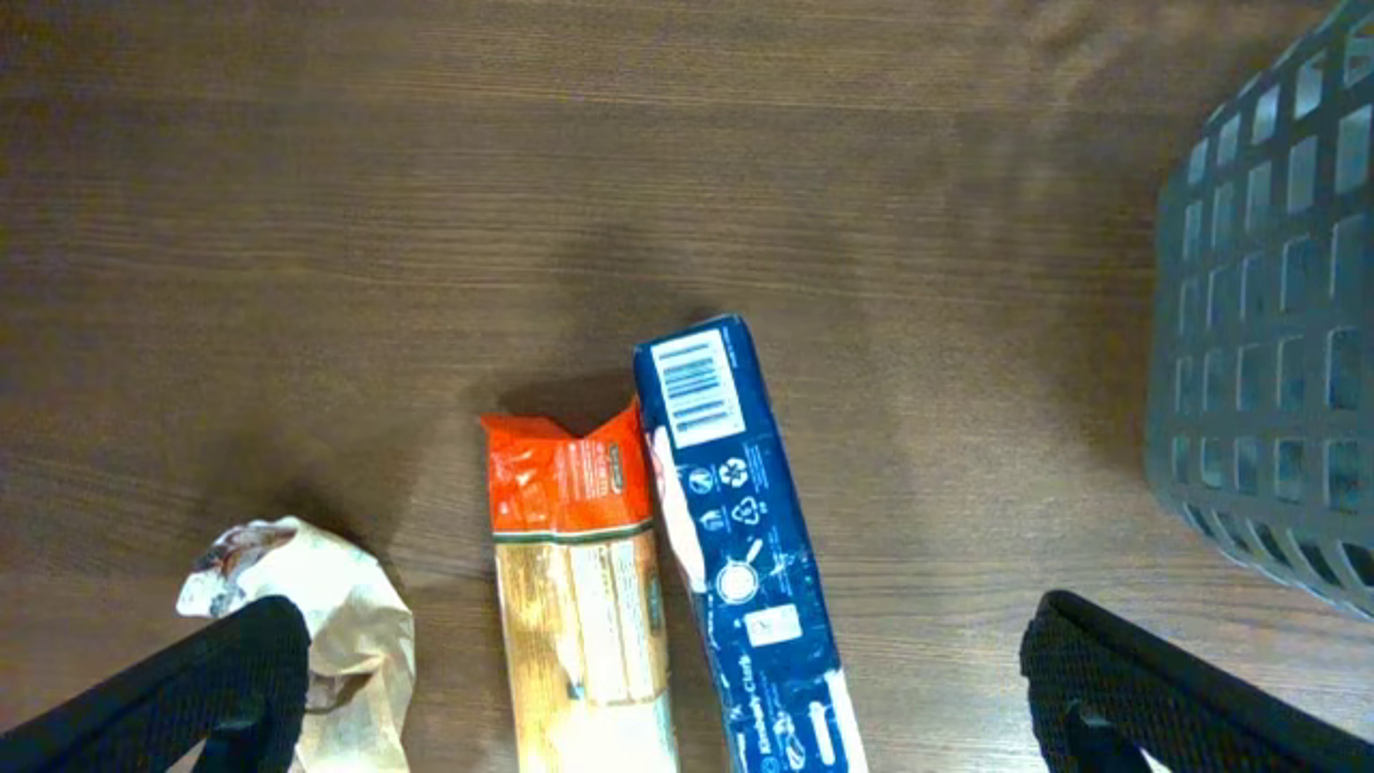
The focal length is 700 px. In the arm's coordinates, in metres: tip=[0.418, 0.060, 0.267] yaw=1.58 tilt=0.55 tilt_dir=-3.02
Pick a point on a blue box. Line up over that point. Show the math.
Blue box: pixel (733, 507)
Going straight down, the gripper lands at: (719, 509)
Gap right in the image ≈ 0.005 m
Gap up in the image ≈ 0.001 m
Image right, in the arm's axes = (cos(yaw), sin(yaw)) = (cos(1.58), sin(1.58)) = (-0.009, 1.000)
Image up, in the arm's axes = (-sin(yaw), cos(yaw)) = (-1.000, -0.009)
Move = gap right * image right + gap up * image up = 0.005 * (-0.009, 1.000) + 0.001 * (-1.000, -0.009) = (-0.001, 0.005) m
Goal = tip + move = (0.418, 0.060) + (-0.001, 0.005) = (0.417, 0.065) m
Length of the move = sqrt((-0.001)^2 + 0.005^2) = 0.005 m
Lined up before moving (within 0.02 m)? 0.005 < 0.02, so yes
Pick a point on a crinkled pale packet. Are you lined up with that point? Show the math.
Crinkled pale packet: pixel (269, 559)
Going straight down, the gripper lands at: (719, 509)
Gap right in the image ≈ -0.216 m
Gap up in the image ≈ -0.028 m
Image right, in the arm's axes = (cos(yaw), sin(yaw)) = (cos(1.58), sin(1.58)) = (-0.009, 1.000)
Image up, in the arm's axes = (-sin(yaw), cos(yaw)) = (-1.000, -0.009)
Move = gap right * image right + gap up * image up = -0.216 * (-0.009, 1.000) + (-0.028) * (-1.000, -0.009) = (0.030, -0.216) m
Goal = tip + move = (0.418, 0.060) + (0.030, -0.216) = (0.448, -0.156) m
Length of the move = sqrt(0.030^2 + (-0.216)^2) = 0.218 m
Lined up (within 0.02 m)? 0.218 >= 0.02, so no
